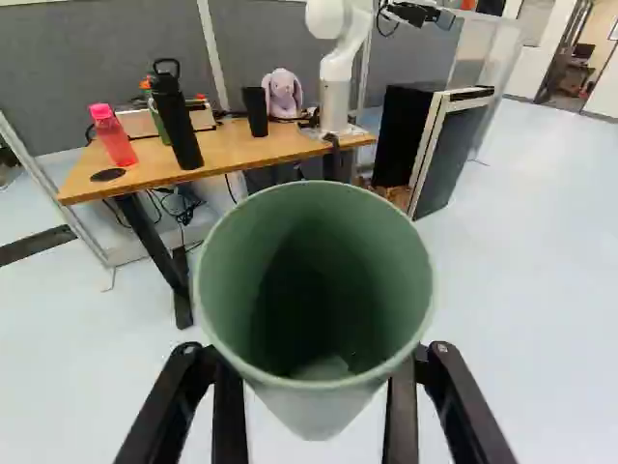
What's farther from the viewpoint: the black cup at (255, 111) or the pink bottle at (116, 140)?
It would be the black cup.
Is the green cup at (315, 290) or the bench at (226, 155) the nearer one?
The green cup is nearer the lens.
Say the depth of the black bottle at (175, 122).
Its depth is about 60.8 cm.
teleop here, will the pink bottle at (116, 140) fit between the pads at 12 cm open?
yes
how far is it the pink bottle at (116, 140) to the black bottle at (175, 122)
Somewhere around 21.7 cm.
